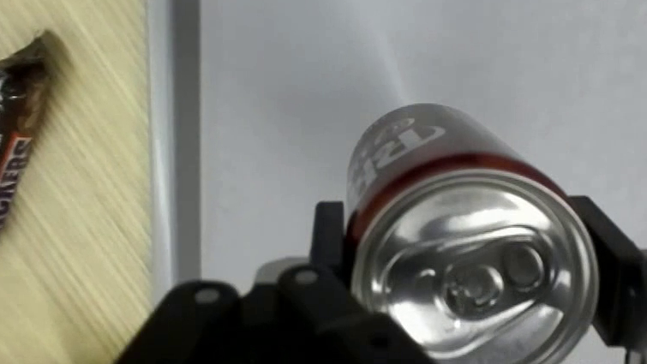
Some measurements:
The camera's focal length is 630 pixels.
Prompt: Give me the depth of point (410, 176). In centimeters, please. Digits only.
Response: 14.1

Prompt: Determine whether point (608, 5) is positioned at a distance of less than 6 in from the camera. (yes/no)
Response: No.

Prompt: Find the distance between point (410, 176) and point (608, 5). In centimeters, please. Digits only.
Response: 18.8

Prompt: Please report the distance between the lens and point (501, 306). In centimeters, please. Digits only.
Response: 14.1

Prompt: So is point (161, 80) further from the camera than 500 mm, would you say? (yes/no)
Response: No.

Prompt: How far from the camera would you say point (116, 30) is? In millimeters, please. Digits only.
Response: 285

